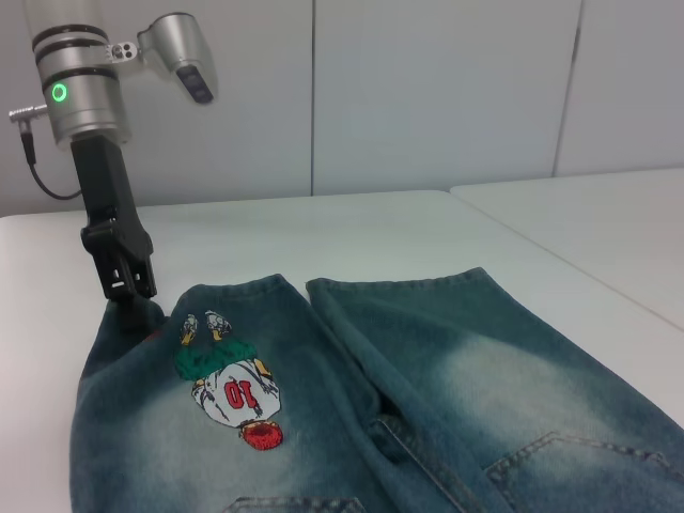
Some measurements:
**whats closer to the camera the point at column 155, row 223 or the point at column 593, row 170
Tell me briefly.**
The point at column 155, row 223, it seems.

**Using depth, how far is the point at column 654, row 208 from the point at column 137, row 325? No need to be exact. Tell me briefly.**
About 70 cm, straight-line.

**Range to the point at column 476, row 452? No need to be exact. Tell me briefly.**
I'd say 41 cm.

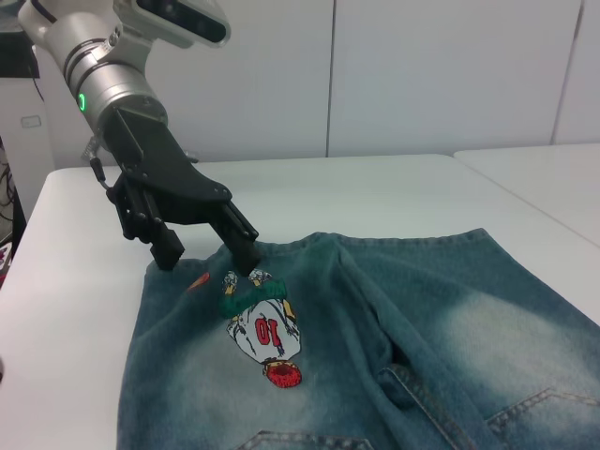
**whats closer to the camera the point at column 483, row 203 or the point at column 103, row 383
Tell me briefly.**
The point at column 103, row 383, it seems.

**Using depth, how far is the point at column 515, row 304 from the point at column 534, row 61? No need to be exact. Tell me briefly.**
About 54 cm, straight-line.

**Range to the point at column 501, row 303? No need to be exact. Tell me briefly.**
I'd say 50 cm.

